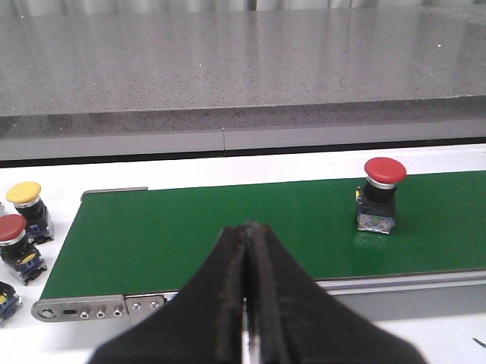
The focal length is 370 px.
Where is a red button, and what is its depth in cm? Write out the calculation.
Location: (383, 170)
Endpoints: (365, 170), (405, 170)
Size in the image = 405 - 365 = 40 px
Real size: about 3.8 cm
Distance = focal length * real size / size in the image = 370 * 3.8 / 40 = 35.1 cm
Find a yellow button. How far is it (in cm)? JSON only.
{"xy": [23, 192], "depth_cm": 44.4}
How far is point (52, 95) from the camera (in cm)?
61.8
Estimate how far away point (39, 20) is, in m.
1.021
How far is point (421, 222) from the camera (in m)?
0.395
